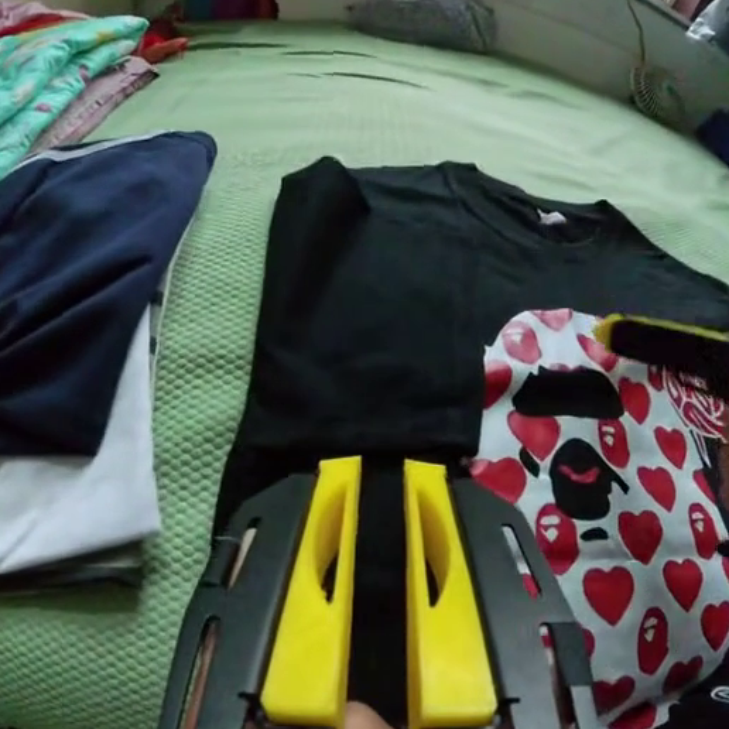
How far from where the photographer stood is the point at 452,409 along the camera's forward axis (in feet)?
0.90

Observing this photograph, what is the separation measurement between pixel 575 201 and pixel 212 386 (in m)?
0.51

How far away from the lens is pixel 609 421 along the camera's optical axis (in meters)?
0.29

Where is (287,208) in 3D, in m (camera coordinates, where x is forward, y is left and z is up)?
(0.363, 0.070, 0.146)

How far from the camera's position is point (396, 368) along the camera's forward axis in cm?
28.5

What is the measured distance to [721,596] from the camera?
0.661ft

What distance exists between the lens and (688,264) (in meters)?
0.47

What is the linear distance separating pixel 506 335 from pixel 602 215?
308 millimetres

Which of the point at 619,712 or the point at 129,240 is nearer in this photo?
the point at 619,712

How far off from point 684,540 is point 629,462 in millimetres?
81

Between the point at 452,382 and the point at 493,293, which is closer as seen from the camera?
the point at 452,382

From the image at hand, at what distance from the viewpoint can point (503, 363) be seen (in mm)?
299

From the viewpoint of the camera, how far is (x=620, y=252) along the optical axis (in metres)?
0.45

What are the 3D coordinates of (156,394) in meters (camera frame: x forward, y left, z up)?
(0.266, 0.149, -0.014)

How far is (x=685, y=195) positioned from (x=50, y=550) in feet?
3.67

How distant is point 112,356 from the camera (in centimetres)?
24.5

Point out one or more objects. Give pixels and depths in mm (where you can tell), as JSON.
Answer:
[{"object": "black t-shirt", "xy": [407, 294], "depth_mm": 328}, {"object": "green bed", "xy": [322, 96]}]

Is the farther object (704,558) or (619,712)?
(704,558)
